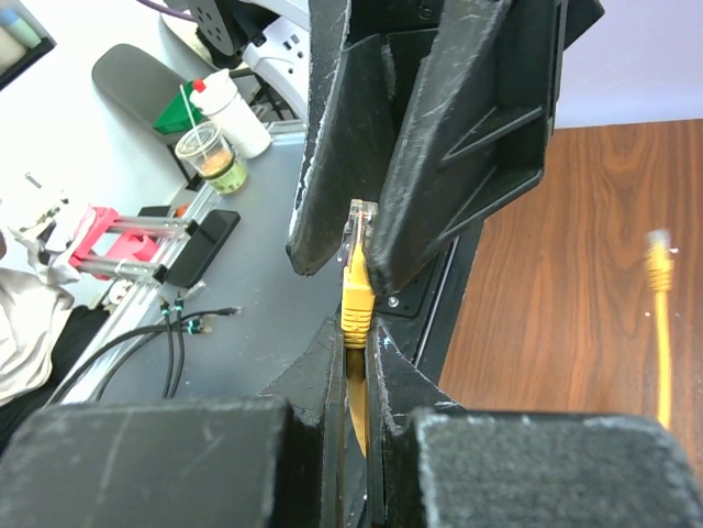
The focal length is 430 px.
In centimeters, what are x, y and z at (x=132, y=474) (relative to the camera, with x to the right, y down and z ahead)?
(-1.6, 1.5, 3.1)

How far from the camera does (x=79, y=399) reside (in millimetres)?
689

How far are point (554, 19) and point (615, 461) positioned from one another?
131 mm

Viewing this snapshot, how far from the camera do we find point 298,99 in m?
0.435

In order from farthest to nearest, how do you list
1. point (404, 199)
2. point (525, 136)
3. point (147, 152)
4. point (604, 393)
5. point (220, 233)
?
point (147, 152) → point (220, 233) → point (604, 393) → point (525, 136) → point (404, 199)

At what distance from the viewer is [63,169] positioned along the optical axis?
206.7 cm

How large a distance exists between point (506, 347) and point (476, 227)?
187mm

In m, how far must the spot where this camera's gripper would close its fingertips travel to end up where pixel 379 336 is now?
0.032

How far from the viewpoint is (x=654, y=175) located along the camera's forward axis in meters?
0.538

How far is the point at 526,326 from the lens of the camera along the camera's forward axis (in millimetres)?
486

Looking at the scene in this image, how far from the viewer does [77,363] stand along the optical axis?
0.746 metres

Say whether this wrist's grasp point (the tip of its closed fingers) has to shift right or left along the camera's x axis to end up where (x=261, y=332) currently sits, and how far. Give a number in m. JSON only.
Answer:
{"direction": "left", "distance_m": 0.141}

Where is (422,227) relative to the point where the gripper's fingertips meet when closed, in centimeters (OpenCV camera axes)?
(1.8, -3.0, -3.2)

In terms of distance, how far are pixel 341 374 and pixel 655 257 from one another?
502 mm

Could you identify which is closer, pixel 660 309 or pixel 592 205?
pixel 660 309

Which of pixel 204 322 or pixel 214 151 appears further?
pixel 214 151

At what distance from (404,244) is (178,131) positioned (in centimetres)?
233.9

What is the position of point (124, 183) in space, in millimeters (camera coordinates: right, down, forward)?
(-1274, -473, 2318)

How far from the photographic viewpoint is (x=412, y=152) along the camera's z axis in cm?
10.9

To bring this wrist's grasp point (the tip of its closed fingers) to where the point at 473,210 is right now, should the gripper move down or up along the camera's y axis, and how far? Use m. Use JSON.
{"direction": "up", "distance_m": 0.037}

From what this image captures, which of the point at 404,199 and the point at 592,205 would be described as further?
the point at 592,205

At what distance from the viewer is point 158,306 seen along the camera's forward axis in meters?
0.753

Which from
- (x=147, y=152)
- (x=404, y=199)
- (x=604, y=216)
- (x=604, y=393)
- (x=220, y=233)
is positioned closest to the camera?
(x=404, y=199)

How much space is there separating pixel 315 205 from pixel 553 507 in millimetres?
104

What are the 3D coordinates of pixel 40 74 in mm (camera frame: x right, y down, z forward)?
(-1469, -901, 1959)

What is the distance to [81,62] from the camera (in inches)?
82.62

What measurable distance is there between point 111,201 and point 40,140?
0.415 meters
